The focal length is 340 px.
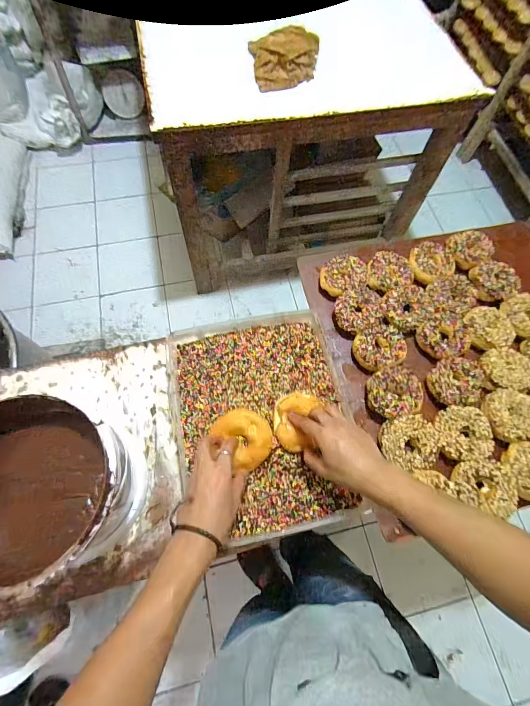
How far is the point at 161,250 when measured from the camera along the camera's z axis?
197.8cm

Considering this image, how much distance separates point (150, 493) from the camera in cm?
56.5

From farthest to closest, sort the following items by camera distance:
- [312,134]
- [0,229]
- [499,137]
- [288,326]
[499,137]
[0,229]
[312,134]
[288,326]

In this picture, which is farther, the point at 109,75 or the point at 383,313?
the point at 109,75

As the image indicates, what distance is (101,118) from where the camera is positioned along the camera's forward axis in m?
2.220

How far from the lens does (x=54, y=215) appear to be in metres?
1.939

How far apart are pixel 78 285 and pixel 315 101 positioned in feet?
4.435

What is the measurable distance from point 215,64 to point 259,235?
60.5 centimetres

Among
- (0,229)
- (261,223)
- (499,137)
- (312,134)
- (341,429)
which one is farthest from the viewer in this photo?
(499,137)

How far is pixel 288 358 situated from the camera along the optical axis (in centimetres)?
62.9

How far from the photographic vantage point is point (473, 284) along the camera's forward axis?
27.88 inches

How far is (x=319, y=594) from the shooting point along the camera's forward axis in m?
0.584

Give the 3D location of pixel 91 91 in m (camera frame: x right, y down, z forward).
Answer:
(-1.091, -1.641, 2.127)

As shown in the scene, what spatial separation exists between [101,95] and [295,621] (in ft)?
9.435

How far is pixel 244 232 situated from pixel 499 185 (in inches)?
67.10

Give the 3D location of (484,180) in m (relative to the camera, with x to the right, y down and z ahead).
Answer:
(1.376, -1.082, 2.127)

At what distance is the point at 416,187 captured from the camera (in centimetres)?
141.5

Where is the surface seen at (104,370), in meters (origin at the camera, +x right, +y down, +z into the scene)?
(-0.304, 0.033, 0.642)

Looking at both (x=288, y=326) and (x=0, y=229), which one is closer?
(x=288, y=326)

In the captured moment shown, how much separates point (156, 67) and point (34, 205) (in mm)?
1373

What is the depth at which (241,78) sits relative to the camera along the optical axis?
41.08 inches

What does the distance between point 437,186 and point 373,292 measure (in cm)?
205.3
